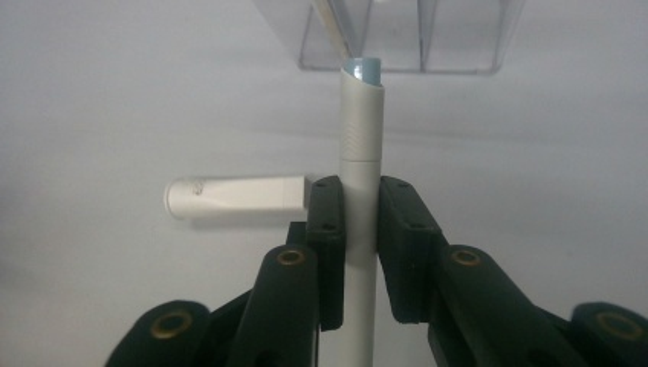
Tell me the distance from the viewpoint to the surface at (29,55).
12.4 in.
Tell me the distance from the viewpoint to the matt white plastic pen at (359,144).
3.2 in.
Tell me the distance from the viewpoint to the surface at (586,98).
6.7 in.
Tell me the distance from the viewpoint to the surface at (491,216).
6.7 in.
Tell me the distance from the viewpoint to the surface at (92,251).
9.5 in.
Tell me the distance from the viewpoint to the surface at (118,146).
10.1 in.
